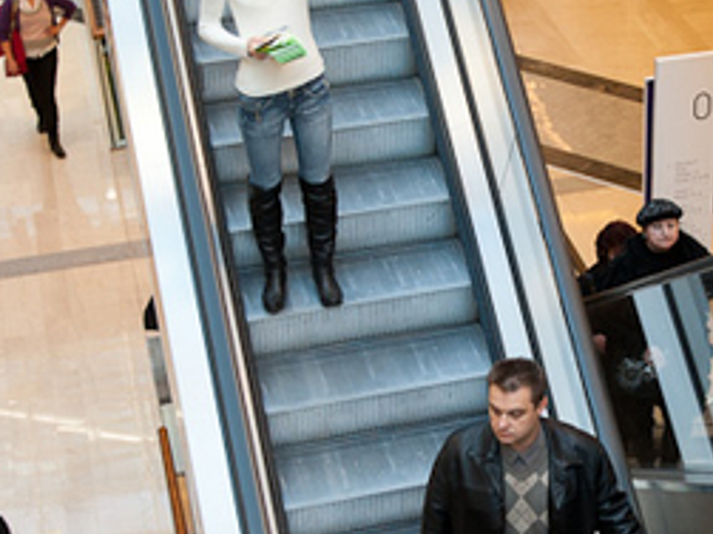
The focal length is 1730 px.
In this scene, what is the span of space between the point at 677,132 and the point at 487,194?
310 cm

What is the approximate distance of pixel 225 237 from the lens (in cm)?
666

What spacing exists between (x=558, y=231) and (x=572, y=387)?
2.13 ft

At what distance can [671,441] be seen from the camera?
6.30 meters

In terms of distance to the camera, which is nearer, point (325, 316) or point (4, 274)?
point (325, 316)

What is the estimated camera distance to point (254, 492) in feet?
19.0

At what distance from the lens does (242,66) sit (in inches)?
256

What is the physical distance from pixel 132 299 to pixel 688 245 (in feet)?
19.6

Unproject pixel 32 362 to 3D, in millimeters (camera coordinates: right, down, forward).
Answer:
(-2126, 638, 11763)

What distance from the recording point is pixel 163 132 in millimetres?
6790

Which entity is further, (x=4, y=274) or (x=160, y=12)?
(x=4, y=274)

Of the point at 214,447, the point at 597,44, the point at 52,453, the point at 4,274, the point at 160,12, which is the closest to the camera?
the point at 214,447

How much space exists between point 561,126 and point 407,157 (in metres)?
6.86

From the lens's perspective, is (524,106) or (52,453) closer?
(524,106)

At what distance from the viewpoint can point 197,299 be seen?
6.34 m

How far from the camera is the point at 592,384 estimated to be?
6017mm

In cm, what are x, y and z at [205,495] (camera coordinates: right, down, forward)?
(-50, 76, 583)

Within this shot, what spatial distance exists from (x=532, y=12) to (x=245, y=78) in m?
10.5

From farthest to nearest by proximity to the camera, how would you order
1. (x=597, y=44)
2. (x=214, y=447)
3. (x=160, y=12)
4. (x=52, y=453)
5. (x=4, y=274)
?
1. (x=597, y=44)
2. (x=4, y=274)
3. (x=52, y=453)
4. (x=160, y=12)
5. (x=214, y=447)

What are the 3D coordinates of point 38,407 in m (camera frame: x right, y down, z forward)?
(-2.00, 0.90, 11.26)

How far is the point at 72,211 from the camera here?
1370cm

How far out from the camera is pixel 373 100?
7.54 metres

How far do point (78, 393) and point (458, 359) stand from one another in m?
5.13
